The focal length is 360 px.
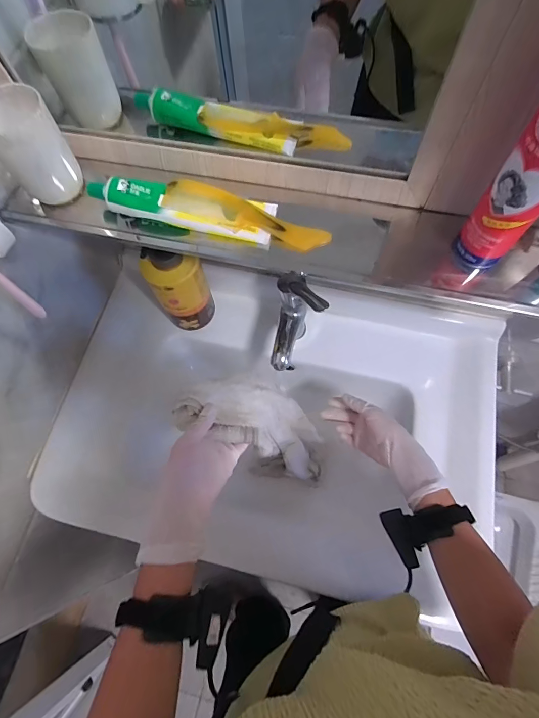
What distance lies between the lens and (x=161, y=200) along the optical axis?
402mm

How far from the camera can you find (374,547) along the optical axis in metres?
0.61

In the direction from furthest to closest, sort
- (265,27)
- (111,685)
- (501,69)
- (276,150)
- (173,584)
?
(265,27), (276,150), (173,584), (111,685), (501,69)

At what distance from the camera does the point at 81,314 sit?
0.61 m

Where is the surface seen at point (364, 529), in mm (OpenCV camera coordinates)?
(165, 297, 628)

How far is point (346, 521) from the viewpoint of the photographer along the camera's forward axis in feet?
2.11

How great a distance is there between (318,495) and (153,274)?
0.48 metres

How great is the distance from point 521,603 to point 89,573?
87.0 centimetres

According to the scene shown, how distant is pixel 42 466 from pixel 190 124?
1.813ft

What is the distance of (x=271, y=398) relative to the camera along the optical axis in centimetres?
49.1

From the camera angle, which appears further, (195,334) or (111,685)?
(195,334)

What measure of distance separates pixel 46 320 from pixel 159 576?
1.330ft

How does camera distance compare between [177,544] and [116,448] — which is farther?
[116,448]

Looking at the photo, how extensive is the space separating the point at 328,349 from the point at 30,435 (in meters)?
0.51

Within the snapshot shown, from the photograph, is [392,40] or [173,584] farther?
[392,40]

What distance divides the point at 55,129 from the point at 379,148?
385mm

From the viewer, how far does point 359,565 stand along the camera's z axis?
0.61 metres

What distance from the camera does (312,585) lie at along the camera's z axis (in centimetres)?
61.1

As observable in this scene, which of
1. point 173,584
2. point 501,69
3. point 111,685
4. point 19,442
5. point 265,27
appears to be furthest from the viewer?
point 265,27

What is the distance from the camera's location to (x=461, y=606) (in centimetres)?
39.6

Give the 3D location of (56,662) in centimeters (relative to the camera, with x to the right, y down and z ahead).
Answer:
(-72.1, 102.8, 122.1)

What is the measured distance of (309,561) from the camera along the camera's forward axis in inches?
24.82

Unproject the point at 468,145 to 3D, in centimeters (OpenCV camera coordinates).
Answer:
(18.2, -19.5, 32.9)
